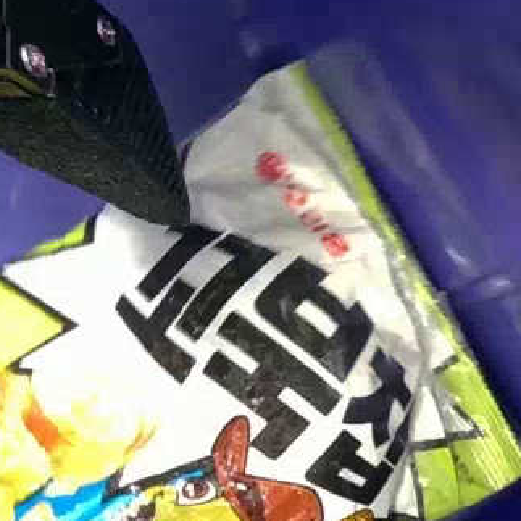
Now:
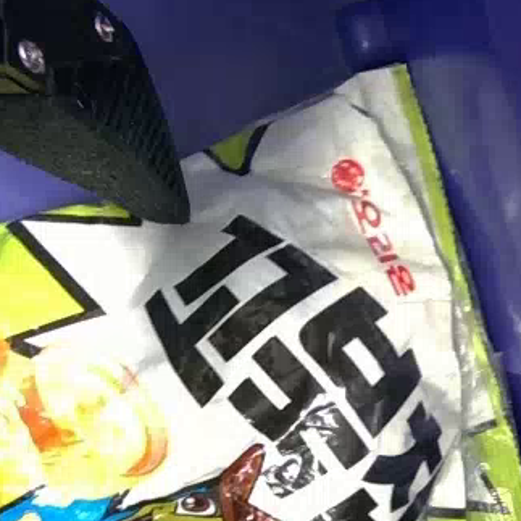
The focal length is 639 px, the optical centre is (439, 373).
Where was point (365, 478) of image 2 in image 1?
[344, 420]
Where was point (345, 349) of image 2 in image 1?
[298, 311]
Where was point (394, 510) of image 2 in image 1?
[378, 446]
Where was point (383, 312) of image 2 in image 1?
[324, 273]
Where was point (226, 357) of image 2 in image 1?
[194, 337]
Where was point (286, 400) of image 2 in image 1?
[254, 364]
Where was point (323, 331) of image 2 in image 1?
[275, 300]
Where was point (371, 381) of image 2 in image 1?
[327, 334]
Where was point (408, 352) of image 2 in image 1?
[356, 304]
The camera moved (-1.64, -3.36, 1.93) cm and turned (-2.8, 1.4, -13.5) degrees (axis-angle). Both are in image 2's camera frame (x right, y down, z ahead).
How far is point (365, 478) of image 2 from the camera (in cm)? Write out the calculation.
Same point in image 1: (344, 420)
Lens distortion: small
Without the rotation = (344, 420) rotated by (2.8, -1.4, 13.5) degrees = (324, 364)
Shift in y = 364 - 478 = -114 px
Pixels from centre = 364 - 373 = -9 px
Depth = (focal length × move down - pixels from centre × move ahead) / shift = (639 × (-3.36) - (-9) × 1.93) / (-114) = (-2147.04 - (-17.37)) / (-114) = -2129.67 / (-114) = 18.7 cm
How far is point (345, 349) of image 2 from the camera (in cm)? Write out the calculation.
Same point in image 1: (298, 311)
Lens distortion: small
Without the rotation = (298, 311) rotated by (2.8, -1.4, 13.5) degrees = (303, 246)
Shift in y = 246 - 349 = -103 px
Pixels from centre = 246 - 373 = -127 px
Depth = (focal length × move down - pixels from centre × move ahead) / shift = (639 × (-3.36) - (-127) × 1.93) / (-103) = (-2147.04 - (-245.11)) / (-103) = -1901.93 / (-103) = 18.5 cm
